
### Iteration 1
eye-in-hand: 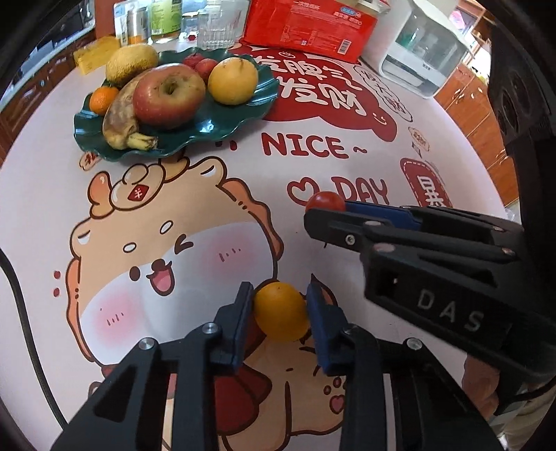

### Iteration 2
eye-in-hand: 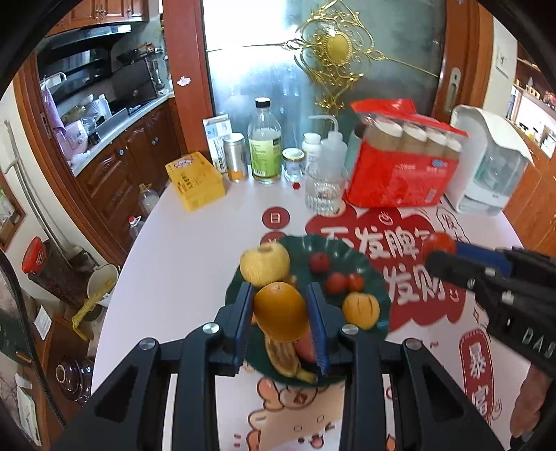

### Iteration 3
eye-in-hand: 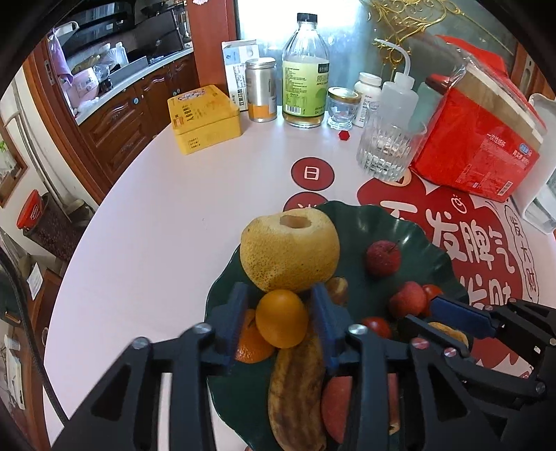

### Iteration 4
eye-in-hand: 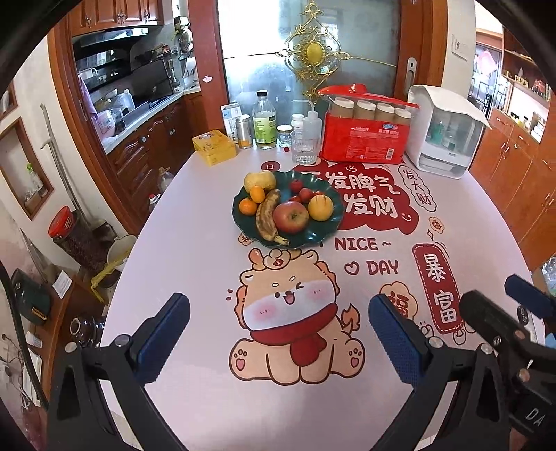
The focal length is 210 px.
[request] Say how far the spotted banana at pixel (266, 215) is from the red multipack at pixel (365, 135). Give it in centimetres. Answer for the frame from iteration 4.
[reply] Around 38.4 cm
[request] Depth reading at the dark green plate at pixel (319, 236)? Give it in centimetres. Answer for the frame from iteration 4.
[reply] Around 40.9 cm
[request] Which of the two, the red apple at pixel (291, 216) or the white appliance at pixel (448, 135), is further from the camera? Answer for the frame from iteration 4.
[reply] The white appliance
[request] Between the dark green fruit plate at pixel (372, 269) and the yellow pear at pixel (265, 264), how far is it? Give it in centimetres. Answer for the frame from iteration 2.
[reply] Around 17.5 cm
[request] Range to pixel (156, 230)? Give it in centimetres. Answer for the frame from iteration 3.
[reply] Around 22.0 cm
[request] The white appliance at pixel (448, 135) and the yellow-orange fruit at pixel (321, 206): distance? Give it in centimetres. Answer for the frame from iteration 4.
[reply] Around 54.8 cm
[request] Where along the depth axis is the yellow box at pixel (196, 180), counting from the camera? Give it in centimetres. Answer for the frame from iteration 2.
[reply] Around 44.1 cm
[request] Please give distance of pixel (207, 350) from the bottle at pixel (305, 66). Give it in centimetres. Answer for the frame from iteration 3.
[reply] Around 32.8 cm
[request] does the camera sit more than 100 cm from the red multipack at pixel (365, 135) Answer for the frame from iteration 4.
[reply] Nope
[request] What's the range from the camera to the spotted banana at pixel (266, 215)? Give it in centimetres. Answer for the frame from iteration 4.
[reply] Around 42.1 cm
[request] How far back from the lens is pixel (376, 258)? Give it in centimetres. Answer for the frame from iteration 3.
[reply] Around 16.9 cm
